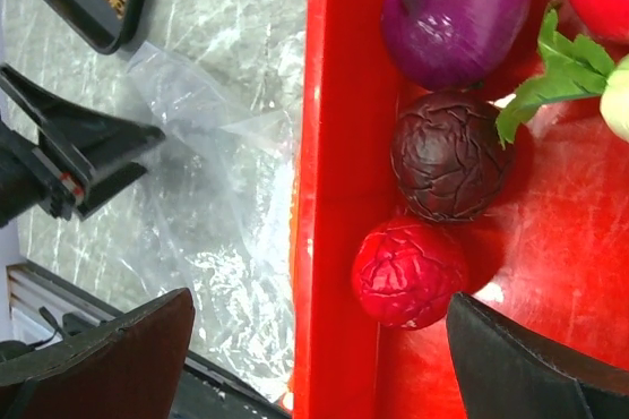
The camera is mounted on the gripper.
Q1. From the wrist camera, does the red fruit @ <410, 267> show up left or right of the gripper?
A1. Right

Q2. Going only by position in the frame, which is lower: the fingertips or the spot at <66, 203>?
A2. The fingertips

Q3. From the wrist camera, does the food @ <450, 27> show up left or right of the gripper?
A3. Right

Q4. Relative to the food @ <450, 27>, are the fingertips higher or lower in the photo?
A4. Lower

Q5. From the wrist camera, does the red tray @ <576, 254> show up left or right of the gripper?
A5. Right

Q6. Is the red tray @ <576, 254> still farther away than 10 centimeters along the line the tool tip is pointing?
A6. Nope

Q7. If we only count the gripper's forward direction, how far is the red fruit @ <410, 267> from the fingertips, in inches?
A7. About 2.3 inches

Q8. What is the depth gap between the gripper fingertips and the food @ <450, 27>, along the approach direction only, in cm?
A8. About 13.3 centimeters

